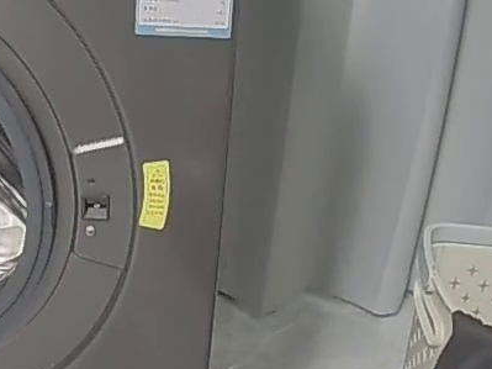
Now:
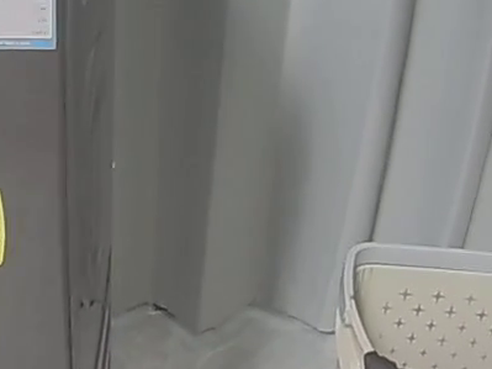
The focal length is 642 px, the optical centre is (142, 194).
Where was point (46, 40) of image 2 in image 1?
[222, 30]
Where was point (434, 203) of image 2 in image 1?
[481, 192]
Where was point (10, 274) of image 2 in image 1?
[170, 238]
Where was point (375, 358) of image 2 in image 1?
[462, 316]
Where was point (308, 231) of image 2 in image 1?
[365, 219]
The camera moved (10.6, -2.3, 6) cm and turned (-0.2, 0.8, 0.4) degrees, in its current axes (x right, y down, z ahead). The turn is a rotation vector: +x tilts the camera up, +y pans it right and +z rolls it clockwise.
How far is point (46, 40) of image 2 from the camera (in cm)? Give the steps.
Same point in image 1: (222, 30)
Lens distortion: small
With the camera's turn undone = (222, 30) rotated by (0.2, -0.8, -0.4) degrees = (212, 27)
Shift in x = 212 - 46 = 166 px
Pixels from centre = 212 - 142 = 70 px
Depth = (focal length * move right - pixels from centre * move ahead) / shift = (642 * 10.6 - 70 * 6) / 166 = (6805.2 - 420) / 166 = 6385.2 / 166 = 38.5 cm
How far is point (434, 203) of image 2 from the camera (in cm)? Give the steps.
Same point in image 1: (481, 192)
Lens distortion: too large to triangulate
Estimated depth: about 103.1 cm
